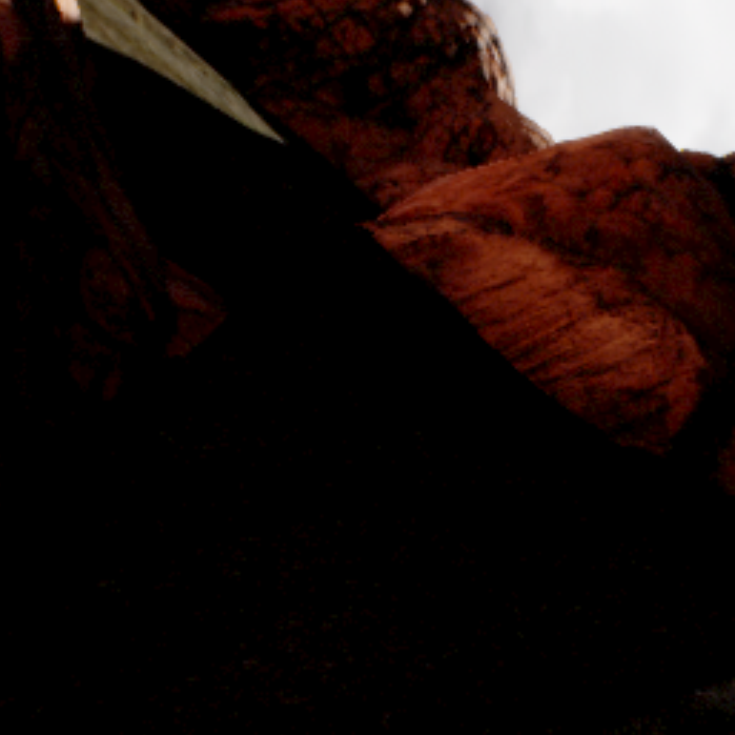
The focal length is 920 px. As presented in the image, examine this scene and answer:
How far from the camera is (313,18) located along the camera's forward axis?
32.1m

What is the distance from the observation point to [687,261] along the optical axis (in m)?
16.9

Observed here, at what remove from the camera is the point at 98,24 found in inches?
765

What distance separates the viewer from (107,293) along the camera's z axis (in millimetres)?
9462

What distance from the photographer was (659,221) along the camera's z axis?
55.4 feet

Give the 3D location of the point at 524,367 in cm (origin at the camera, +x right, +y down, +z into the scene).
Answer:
(280, 3, 1560)

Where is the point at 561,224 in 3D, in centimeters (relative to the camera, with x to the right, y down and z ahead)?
(377, -265, 1726)

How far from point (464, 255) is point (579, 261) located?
2053 mm

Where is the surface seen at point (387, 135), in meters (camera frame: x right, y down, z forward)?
(0.95, -8.04, 33.16)

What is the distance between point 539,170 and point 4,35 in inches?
475

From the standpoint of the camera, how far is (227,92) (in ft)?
79.5

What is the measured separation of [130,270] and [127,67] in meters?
9.53

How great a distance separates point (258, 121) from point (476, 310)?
10470 millimetres

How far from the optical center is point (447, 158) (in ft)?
108

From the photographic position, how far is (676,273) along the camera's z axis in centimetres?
1687

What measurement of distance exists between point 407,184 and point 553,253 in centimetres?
1361

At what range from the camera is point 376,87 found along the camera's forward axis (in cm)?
3351
